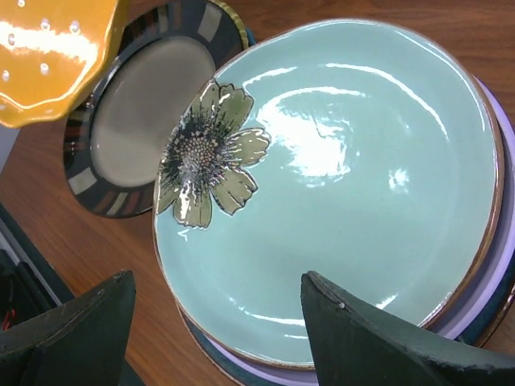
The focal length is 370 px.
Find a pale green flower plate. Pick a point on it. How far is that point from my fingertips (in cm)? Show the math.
Where the fingertips would meet: at (216, 277), depth ≈ 14.9 cm
Pale green flower plate: at (337, 153), depth ≈ 21.1 cm
Forward = object depth - fingertip depth = 21.1 - 14.9 = 6.2 cm
Right of the fingertips ≈ 6.8 cm
Down from the fingertips ≈ -6.3 cm
Total distance = √(forward² + right² + down²) = √(6.2² + 6.8² + (-6.3)²) = 11.2 cm
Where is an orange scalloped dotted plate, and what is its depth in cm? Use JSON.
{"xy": [19, 61], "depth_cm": 27.6}
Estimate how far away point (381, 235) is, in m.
0.188
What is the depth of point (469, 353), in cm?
6.7
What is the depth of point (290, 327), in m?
0.204
